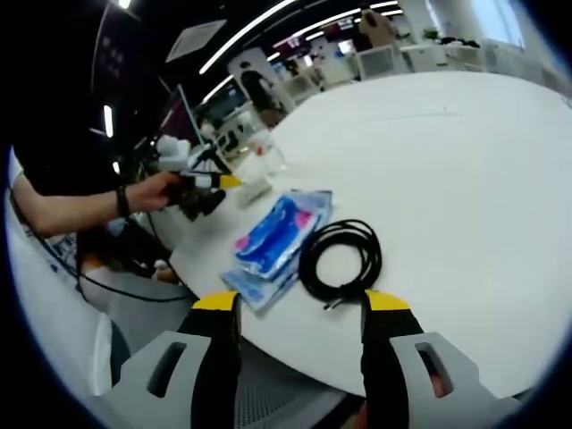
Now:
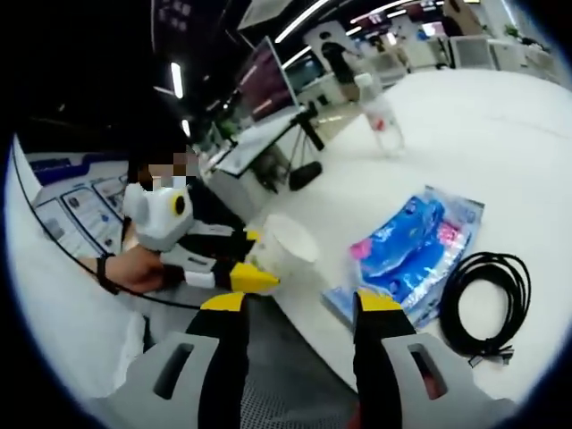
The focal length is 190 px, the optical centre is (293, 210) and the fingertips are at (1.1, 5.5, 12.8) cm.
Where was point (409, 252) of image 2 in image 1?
[269, 235]
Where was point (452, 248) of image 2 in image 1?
[306, 227]
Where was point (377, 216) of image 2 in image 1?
[259, 219]
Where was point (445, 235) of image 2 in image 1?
[301, 220]
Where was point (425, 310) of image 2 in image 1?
[288, 274]
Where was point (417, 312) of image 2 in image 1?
[281, 277]
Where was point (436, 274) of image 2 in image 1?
[293, 247]
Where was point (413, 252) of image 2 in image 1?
[275, 235]
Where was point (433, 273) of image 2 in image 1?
[291, 246]
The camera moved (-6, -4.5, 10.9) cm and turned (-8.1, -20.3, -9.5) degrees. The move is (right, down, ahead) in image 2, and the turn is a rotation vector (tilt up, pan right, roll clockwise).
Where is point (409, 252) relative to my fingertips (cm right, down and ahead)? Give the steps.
Match in image 1: (269, 235)
Lens distortion: too large to triangulate
Depth: about 16.5 cm
Right of the camera: about 11.9 cm
Down from the camera: about 4.4 cm
From the fingertips = (right, down, depth) - fingertips = (11.9, 4.4, 16.5) - (1.1, 5.5, 12.8) = (10.8, -1.1, 3.7) cm
Between the fingers? no
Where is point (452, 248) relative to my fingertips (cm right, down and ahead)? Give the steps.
Match in image 1: (306, 227)
Lens distortion: too large to triangulate
Depth: about 15.1 cm
Right of the camera: about 17.4 cm
Down from the camera: about 4.2 cm
From the fingertips = (right, down, depth) - fingertips = (17.4, 4.2, 15.1) - (1.1, 5.5, 12.8) = (16.3, -1.3, 2.3) cm
Between the fingers? no
